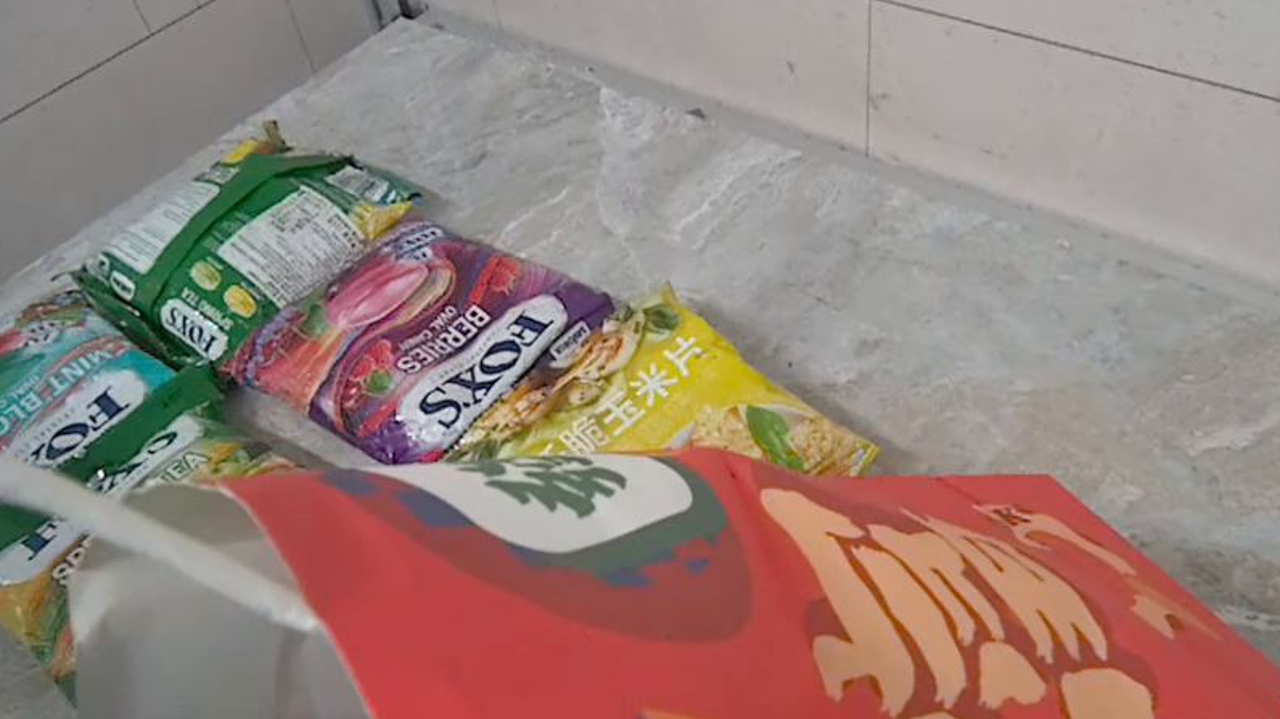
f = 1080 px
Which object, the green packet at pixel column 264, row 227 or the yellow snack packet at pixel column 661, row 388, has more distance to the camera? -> When the green packet at pixel column 264, row 227 and the yellow snack packet at pixel column 661, row 388 are compared by camera distance, the farther is the green packet.
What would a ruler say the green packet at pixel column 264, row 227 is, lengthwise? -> The object referred to as the green packet at pixel column 264, row 227 is roughly 15.4 centimeters long.
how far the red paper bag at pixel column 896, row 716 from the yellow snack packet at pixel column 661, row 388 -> The distance of the red paper bag at pixel column 896, row 716 from the yellow snack packet at pixel column 661, row 388 is about 29.9 centimeters.
